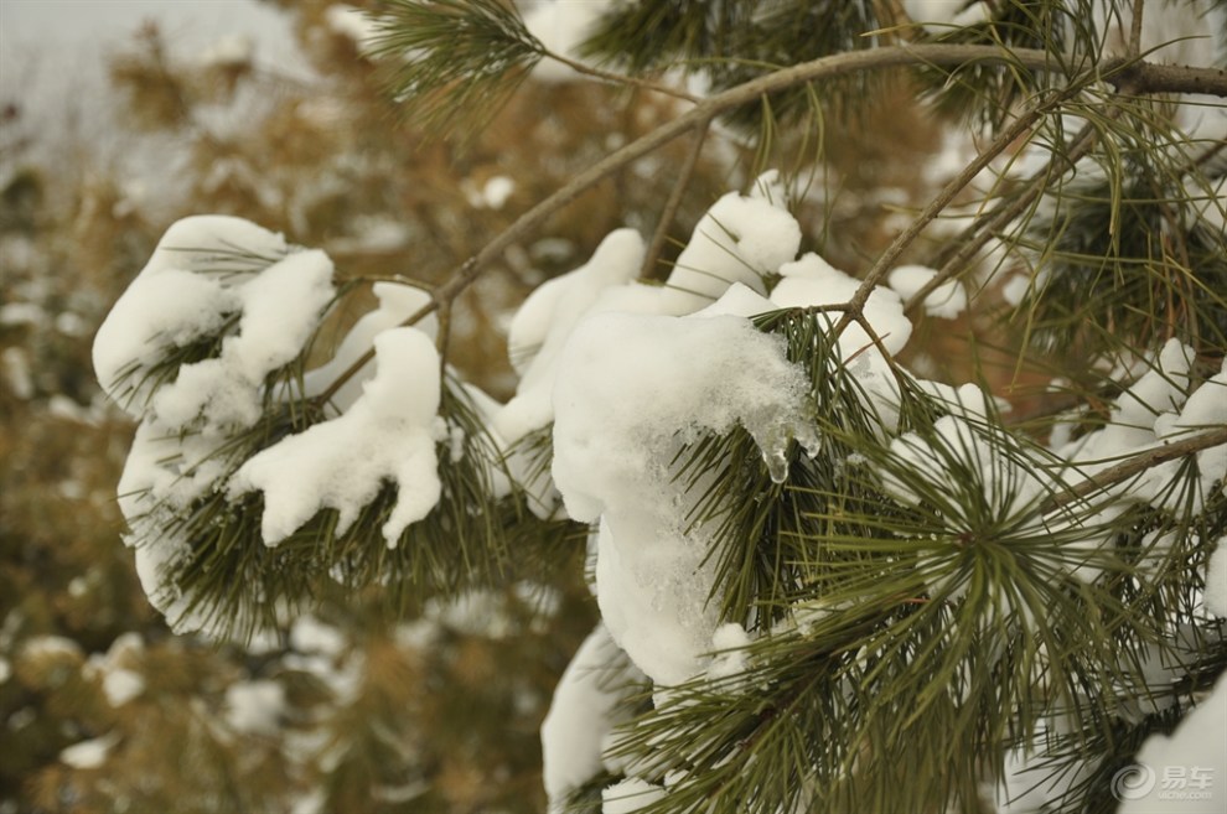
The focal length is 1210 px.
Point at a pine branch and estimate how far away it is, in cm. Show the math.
Position in the image: (721, 107)
Edge pixels: (337, 385), (1199, 70)
Apparent span = √((1199 - 337)² + (385 - 70)²) = 918 px
Actual span ≈ 44.6 cm
Depth = focal length · actual span / apparent span = 1210 · 44.6 / 918 = 58.8 cm
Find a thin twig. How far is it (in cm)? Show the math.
Position in the image: (947, 201)
Edge pixels: (835, 332), (1071, 87)
Apparent span = √((1071 - 835)² + (332 - 87)²) = 340 px
Actual span ≈ 12.4 cm
Depth = focal length · actual span / apparent span = 1210 · 12.4 / 340 = 44.1 cm
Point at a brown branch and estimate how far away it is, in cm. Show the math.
Position in the image: (1003, 216)
Edge pixels: (904, 310), (1092, 129)
Apparent span = √((1092 - 904)² + (310 - 129)²) = 261 px
Actual span ≈ 11.2 cm
Depth = focal length · actual span / apparent span = 1210 · 11.2 / 261 = 51.9 cm
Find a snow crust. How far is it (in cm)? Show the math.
Position in the image: (635, 450)
Edge pixels: (637, 665), (679, 319)
Apparent span = √((679 - 637)² + (665 - 319)²) = 349 px
Actual span ≈ 12.3 cm
Depth = focal length · actual span / apparent span = 1210 · 12.3 / 349 = 42.6 cm
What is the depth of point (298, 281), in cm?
58.8
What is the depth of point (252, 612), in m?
0.60
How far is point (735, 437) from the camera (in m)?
0.43
